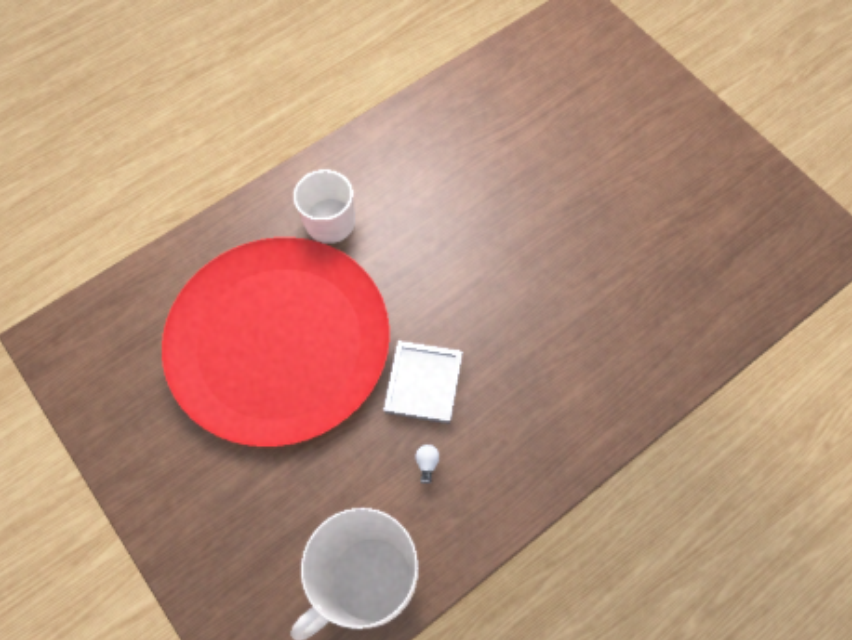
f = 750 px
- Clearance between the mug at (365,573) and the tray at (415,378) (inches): 4.9
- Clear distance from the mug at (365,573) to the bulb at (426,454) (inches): 2.4
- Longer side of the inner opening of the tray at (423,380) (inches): 2.7
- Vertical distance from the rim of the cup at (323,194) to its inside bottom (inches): 2.0
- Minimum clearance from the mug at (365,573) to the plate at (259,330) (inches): 4.2
